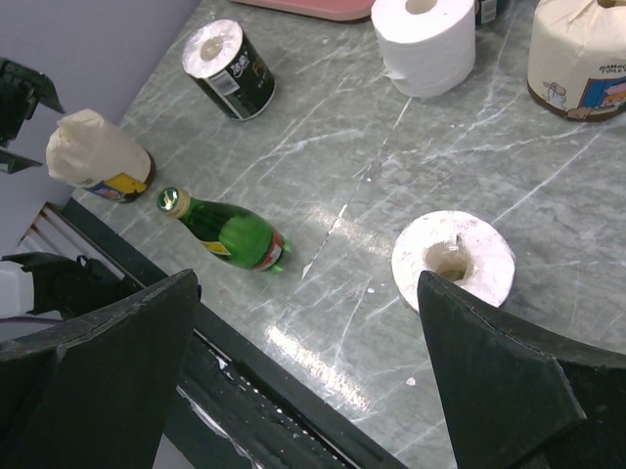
- Which direction, right or left, would a camera pan that heads toward the plain white roll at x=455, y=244?
= right
- From the camera's view, does the plain white roll add to the count of things on the gripper's left side?
= no
